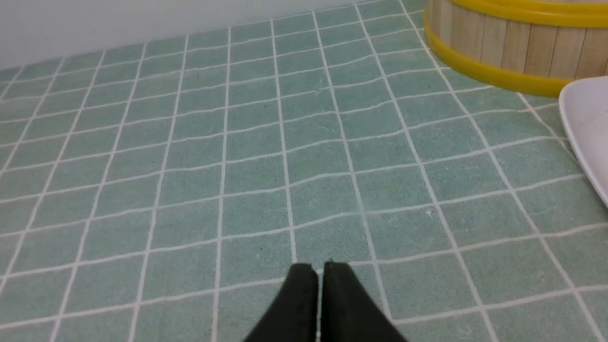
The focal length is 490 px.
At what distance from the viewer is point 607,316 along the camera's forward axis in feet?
0.780

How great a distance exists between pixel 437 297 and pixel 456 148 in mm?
125

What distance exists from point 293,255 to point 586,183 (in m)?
0.185

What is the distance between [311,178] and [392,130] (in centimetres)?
7.6

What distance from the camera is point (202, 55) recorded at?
1.729 feet

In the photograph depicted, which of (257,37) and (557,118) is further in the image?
(257,37)

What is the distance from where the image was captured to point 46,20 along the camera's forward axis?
555 mm

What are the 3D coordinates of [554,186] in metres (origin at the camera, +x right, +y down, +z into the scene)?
(0.155, 0.010, 0.306)

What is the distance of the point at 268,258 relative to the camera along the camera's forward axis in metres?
0.297

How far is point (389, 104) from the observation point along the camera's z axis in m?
0.397

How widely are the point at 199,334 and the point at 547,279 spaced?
18.6 cm

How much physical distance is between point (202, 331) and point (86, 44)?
43.4cm

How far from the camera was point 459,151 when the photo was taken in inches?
13.44

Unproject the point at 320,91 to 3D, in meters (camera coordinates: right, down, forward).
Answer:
(0.014, -0.069, 0.431)

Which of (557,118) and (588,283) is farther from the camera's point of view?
(557,118)

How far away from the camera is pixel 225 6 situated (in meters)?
0.560

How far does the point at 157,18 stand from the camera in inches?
22.19

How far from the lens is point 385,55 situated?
45.8 cm

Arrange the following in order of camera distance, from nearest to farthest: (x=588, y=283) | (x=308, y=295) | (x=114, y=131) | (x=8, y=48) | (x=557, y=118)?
(x=308, y=295), (x=588, y=283), (x=557, y=118), (x=114, y=131), (x=8, y=48)

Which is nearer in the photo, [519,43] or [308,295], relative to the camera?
[308,295]

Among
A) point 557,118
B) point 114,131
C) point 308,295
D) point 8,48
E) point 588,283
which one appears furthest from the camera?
point 8,48

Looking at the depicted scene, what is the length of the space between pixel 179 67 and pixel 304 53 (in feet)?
0.439

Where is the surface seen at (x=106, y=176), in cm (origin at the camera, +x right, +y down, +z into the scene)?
(-15.5, 0.5, 39.0)
